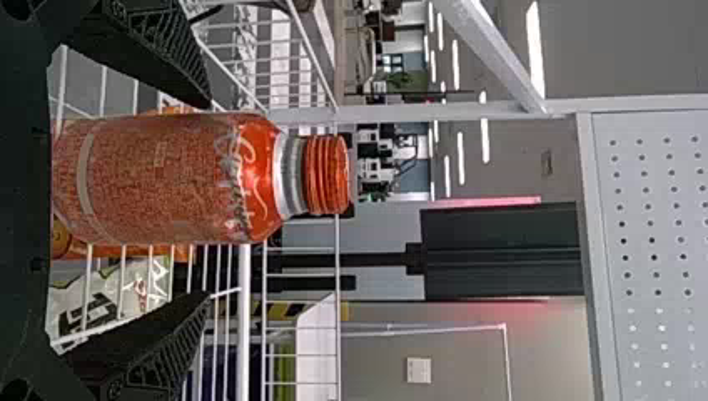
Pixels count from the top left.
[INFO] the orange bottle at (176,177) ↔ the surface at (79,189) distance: 0.04 metres.
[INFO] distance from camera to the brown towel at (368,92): No brown towel in this image.
